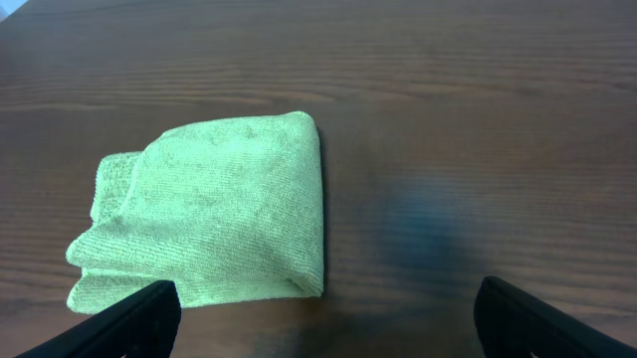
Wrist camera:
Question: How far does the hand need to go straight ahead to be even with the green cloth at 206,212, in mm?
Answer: 92 mm

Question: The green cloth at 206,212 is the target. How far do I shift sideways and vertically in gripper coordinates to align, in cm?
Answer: 6.7 cm left, 2.9 cm down

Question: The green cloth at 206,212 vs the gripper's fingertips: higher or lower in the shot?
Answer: higher

